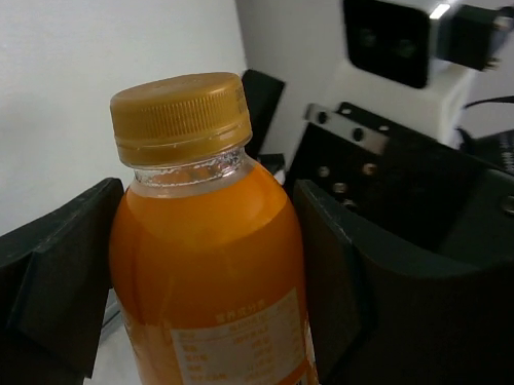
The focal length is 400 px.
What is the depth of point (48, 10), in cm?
31.3
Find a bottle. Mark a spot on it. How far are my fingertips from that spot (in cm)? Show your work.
Where the fingertips would meet: at (206, 188), depth ≈ 14.9 cm
Bottle: at (207, 266), depth ≈ 10.0 cm
Forward = object depth - fingertip depth = 10.0 - 14.9 = -4.9 cm
Right of the fingertips ≈ 0.2 cm
Down from the fingertips ≈ 1.4 cm
Total distance = √(forward² + right² + down²) = √((-4.9)² + 0.2² + 1.4²) = 5.1 cm
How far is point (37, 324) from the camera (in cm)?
8.3
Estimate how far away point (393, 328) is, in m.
0.061
